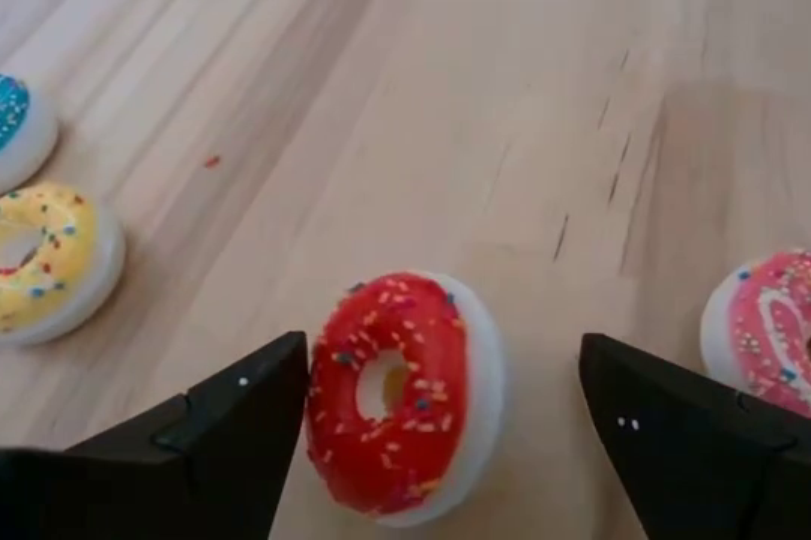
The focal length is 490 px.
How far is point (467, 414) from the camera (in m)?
0.09
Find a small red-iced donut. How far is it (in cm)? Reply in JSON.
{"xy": [401, 449], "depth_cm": 8.7}
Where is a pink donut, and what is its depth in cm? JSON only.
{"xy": [801, 294], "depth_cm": 9.8}
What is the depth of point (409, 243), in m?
0.13
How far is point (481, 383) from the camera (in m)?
0.09
